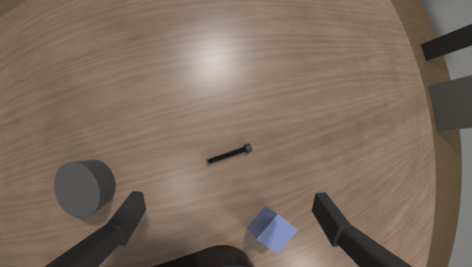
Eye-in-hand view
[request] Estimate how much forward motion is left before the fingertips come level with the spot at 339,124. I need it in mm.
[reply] 109 mm.
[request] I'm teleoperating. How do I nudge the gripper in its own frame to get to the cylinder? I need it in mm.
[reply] Left by 100 mm, up by 1 mm, forward by 8 mm.
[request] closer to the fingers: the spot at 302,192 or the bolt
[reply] The bolt.
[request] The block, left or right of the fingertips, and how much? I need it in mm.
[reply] Right by 34 mm.
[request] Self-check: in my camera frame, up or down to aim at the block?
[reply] Down.
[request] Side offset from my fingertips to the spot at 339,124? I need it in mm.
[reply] Right by 122 mm.
